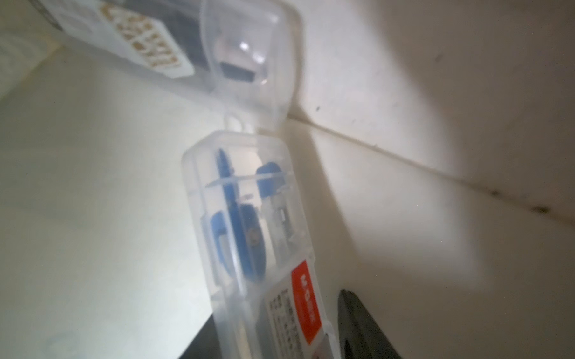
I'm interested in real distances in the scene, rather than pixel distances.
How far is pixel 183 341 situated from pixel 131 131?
99 millimetres

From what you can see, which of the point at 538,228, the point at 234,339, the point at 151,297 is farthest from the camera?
the point at 151,297

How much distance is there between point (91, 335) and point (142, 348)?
0.096ft

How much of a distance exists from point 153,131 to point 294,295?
9.4 centimetres

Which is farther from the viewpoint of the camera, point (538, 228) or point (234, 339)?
point (538, 228)

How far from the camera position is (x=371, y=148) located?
93 mm

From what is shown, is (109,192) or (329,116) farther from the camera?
(109,192)

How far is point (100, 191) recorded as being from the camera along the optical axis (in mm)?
109

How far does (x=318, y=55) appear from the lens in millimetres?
70

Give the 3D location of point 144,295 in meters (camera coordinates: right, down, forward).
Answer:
(-0.072, 0.054, 0.106)

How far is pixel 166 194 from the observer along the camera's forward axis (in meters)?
0.104

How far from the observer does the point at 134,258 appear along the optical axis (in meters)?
0.107

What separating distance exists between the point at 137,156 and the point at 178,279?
2.36 inches

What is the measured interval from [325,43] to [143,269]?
12.3 cm

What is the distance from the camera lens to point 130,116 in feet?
0.342

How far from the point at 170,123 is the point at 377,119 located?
0.300 ft

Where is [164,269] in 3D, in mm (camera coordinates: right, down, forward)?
(-60, 41, 105)

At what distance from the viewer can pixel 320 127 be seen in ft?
0.319

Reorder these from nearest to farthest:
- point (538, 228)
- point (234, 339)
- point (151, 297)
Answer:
point (234, 339) < point (538, 228) < point (151, 297)

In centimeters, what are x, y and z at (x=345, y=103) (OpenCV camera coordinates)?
(2.2, -2.7, 8.0)

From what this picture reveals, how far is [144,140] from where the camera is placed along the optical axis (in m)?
0.104

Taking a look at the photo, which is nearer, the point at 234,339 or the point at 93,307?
the point at 234,339

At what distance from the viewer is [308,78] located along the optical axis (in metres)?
0.077
